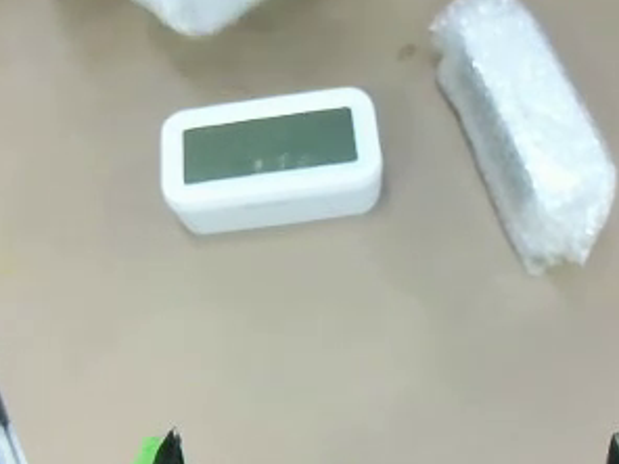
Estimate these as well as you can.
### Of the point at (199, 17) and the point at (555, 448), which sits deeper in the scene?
the point at (199, 17)

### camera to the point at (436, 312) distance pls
40.8 centimeters

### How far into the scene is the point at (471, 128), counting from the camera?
43.6 centimeters

